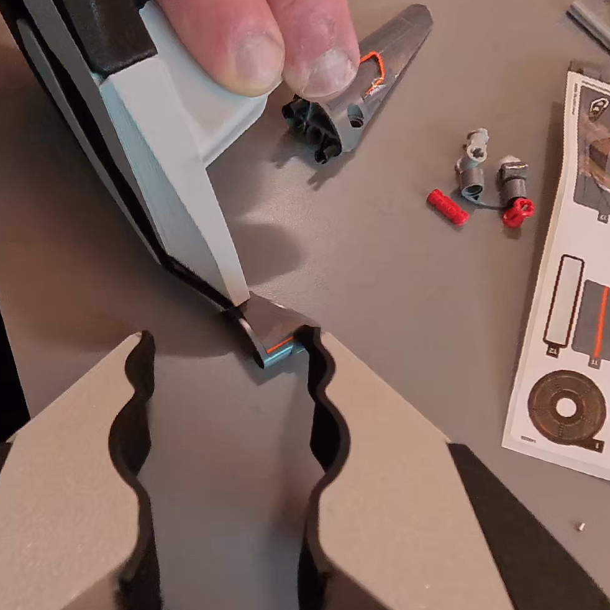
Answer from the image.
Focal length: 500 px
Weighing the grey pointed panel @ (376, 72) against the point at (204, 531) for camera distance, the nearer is the point at (204, 531).
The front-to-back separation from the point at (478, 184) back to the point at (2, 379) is 3.4 inches.
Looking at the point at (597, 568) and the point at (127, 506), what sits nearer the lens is the point at (127, 506).
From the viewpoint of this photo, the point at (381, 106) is 8.3 inches away.
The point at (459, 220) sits 7.6 inches from the camera.
